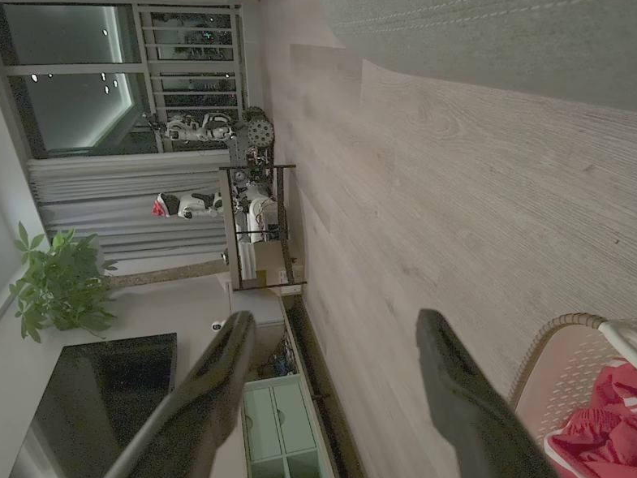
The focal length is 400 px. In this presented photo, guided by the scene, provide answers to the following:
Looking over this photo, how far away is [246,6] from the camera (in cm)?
356.8

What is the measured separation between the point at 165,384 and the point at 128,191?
2.058m

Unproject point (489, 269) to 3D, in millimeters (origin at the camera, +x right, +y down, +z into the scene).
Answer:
(320, 57, 749)

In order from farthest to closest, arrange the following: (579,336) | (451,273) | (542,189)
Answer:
(451,273), (542,189), (579,336)

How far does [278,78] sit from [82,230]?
250.7cm

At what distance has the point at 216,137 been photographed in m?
3.437

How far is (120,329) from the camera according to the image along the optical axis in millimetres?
3160

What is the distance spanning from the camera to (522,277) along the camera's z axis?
663mm

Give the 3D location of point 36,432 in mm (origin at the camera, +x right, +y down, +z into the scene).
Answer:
(-1652, 1132, 2358)

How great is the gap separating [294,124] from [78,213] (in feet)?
8.557

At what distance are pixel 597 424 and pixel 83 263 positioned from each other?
415.7cm

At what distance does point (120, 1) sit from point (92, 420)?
3.080m

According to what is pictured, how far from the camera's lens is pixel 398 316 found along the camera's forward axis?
1.205m

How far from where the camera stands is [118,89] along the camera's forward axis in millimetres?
3860

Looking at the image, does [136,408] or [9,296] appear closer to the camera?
[136,408]

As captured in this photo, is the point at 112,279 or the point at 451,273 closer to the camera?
the point at 451,273

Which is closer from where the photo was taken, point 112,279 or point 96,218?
point 112,279

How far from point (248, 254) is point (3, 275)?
264.4cm

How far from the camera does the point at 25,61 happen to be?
11.875 ft

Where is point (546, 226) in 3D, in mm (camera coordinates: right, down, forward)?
(343, -18, 602)

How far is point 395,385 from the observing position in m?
1.296

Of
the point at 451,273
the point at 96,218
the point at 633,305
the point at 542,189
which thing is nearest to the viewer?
the point at 633,305

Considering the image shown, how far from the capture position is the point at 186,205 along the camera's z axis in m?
3.495
